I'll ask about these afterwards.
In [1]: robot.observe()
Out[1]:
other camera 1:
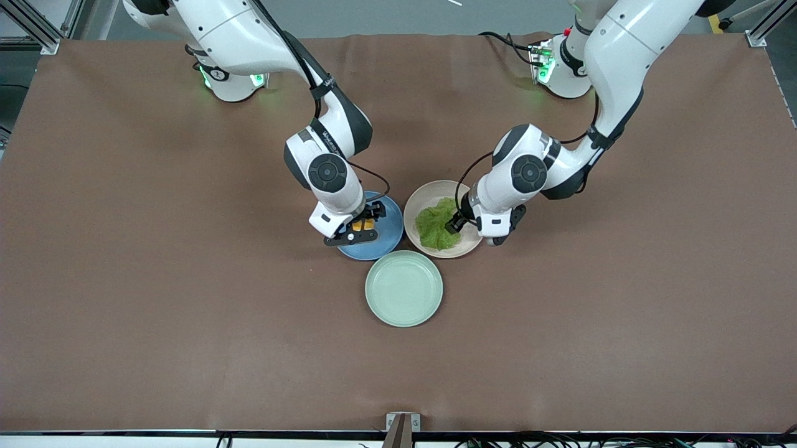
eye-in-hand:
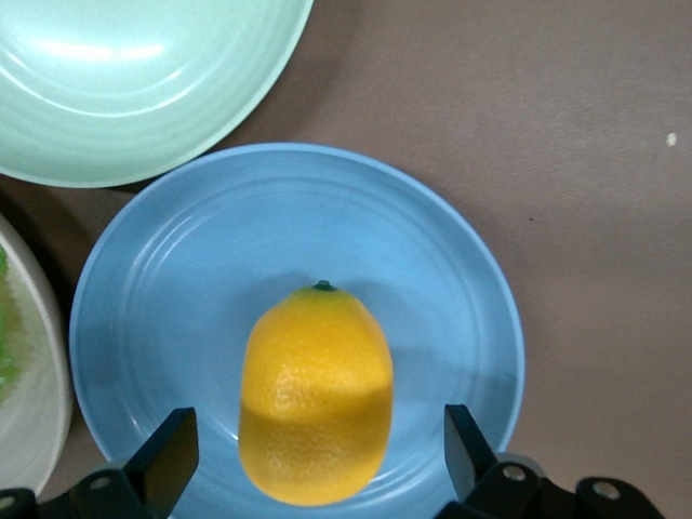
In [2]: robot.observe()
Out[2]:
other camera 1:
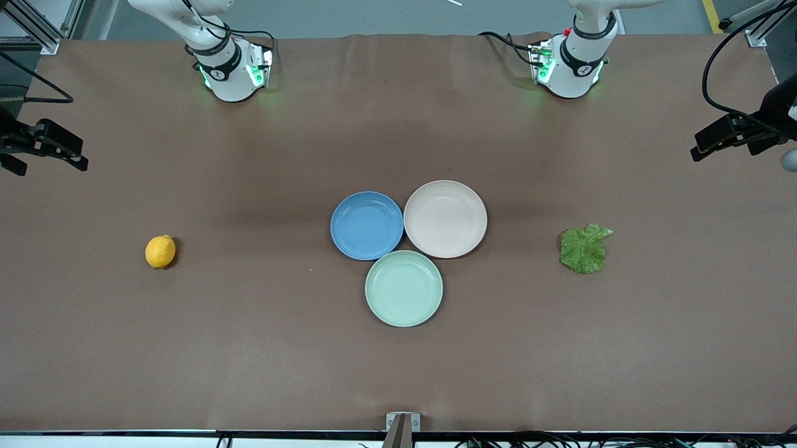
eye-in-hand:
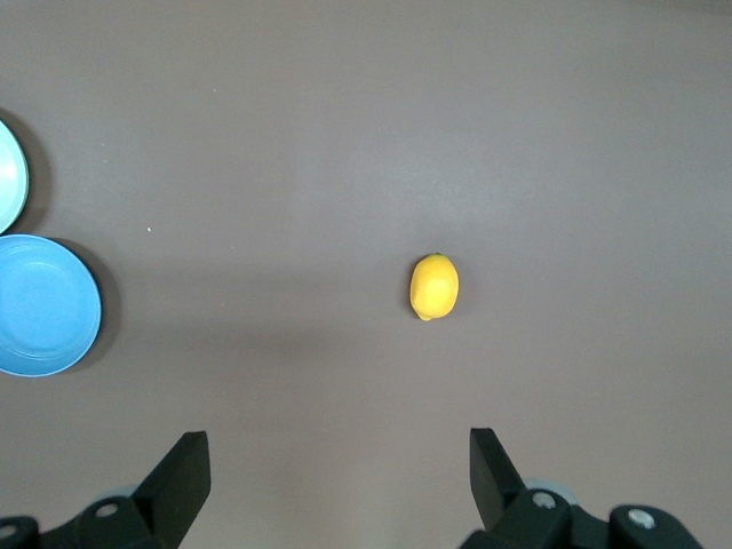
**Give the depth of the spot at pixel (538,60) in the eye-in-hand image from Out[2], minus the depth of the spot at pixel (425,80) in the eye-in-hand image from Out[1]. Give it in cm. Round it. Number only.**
42

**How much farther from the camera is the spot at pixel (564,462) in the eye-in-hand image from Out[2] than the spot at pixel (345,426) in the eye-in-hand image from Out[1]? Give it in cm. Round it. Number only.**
53

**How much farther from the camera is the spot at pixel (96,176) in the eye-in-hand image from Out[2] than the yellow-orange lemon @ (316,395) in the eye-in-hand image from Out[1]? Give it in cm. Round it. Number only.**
47

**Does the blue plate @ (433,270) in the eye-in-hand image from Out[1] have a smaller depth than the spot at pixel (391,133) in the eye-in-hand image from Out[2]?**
yep

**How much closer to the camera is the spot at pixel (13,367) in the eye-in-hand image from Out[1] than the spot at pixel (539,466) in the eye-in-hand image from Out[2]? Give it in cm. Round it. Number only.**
47

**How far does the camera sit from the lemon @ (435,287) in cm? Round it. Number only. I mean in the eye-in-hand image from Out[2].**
58

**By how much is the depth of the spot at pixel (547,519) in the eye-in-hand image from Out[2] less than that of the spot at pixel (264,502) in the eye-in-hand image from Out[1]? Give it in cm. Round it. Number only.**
11

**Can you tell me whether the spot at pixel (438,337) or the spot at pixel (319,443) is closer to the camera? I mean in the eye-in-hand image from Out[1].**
spot at pixel (319,443)

